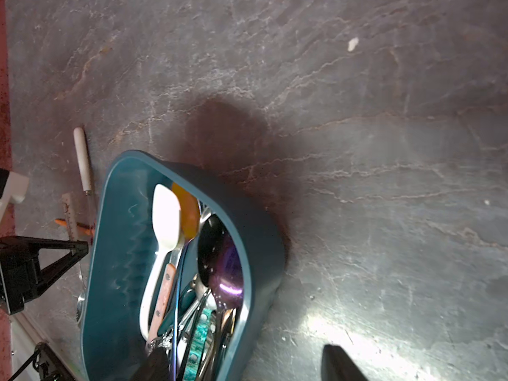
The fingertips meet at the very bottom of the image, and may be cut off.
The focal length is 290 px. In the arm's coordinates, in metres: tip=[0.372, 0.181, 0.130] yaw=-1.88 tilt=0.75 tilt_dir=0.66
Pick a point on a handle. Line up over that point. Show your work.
Handle: pixel (81, 150)
Spot straight below the gripper: (355, 275)
Gap right in the picture ≈ -0.352 m
Gap up in the picture ≈ 0.095 m
Picture right, in the arm's axes = (cos(yaw), sin(yaw)) = (cos(-1.88), sin(-1.88)) = (-0.304, -0.953)
Picture up, in the arm's axes = (-sin(yaw), cos(yaw)) = (0.953, -0.304)
Move = gap right * picture right + gap up * picture up = -0.352 * (-0.304, -0.953) + 0.095 * (0.953, -0.304) = (0.198, 0.307) m
New position = tip + move = (0.372, 0.181) + (0.198, 0.307) = (0.570, 0.488) m
Distance to move = sqrt(0.198^2 + 0.307^2) = 0.365 m
Lined up to begin with (within 0.02 m)? 0.365 >= 0.02, so no
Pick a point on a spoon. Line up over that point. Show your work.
Spoon: pixel (166, 201)
Spot straight below the gripper: (355, 275)
Gap right in the picture ≈ -0.157 m
Gap up in the picture ≈ 0.041 m
Picture right, in the arm's axes = (cos(yaw), sin(yaw)) = (cos(-1.88), sin(-1.88)) = (-0.304, -0.953)
Picture up, in the arm's axes = (-sin(yaw), cos(yaw)) = (0.953, -0.304)
Move = gap right * picture right + gap up * picture up = -0.157 * (-0.304, -0.953) + 0.041 * (0.953, -0.304) = (0.087, 0.137) m
New position = tip + move = (0.372, 0.181) + (0.087, 0.137) = (0.459, 0.318) m
Distance to move = sqrt(0.087^2 + 0.137^2) = 0.162 m
Lined up to begin with (within 0.02 m)? 0.162 >= 0.02, so no
